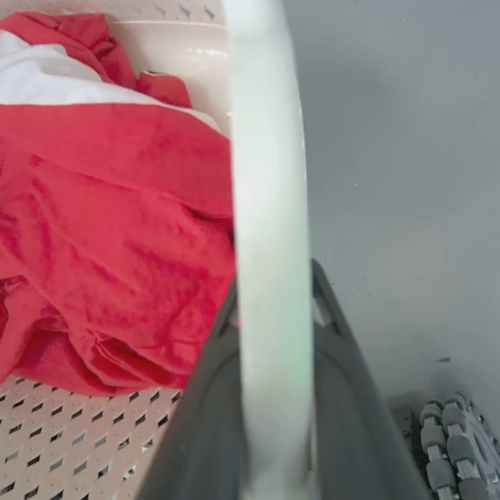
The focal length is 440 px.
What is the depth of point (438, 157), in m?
0.250
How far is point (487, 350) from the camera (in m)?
0.266
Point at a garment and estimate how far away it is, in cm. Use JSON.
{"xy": [55, 213], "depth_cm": 21.7}
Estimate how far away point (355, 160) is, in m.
0.263
